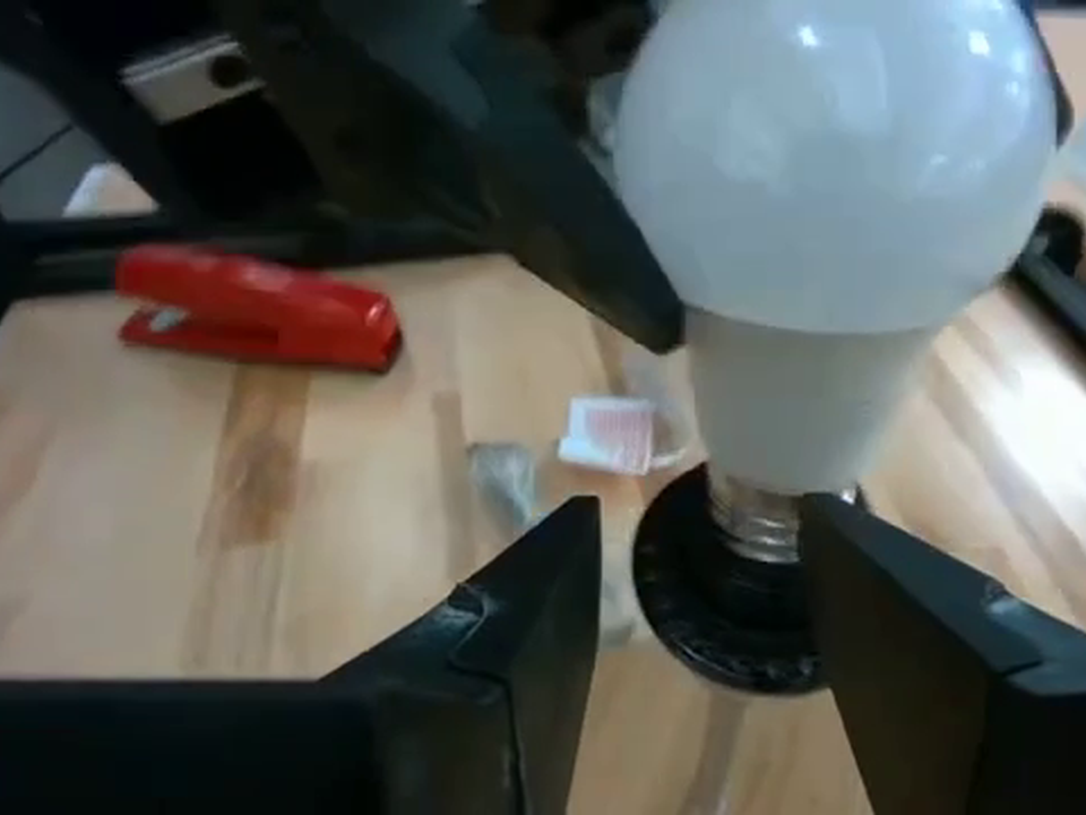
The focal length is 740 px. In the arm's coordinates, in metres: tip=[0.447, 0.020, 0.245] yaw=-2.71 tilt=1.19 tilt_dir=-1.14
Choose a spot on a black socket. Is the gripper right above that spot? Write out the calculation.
Black socket: pixel (716, 601)
Spot straight below the gripper: (710, 664)
Gap right in the image ≈ 0.002 m
Gap up in the image ≈ 0.011 m
Image right, in the arm's axes = (cos(yaw), sin(yaw)) = (cos(-2.71), sin(-2.71)) = (-0.908, -0.418)
Image up, in the arm's axes = (-sin(yaw), cos(yaw)) = (0.418, -0.908)
Move = gap right × image right + gap up × image up = 0.002 × (-0.908, -0.418) + 0.011 × (0.418, -0.908) = (0.003, -0.011) m
New position = tip + move = (0.447, 0.020) + (0.003, -0.011) = (0.450, 0.009) m
Length of the move = √(0.003² + (-0.011)²) = 0.011 m
Lined up (within 0.02 m)? 0.011 < 0.02, so yes
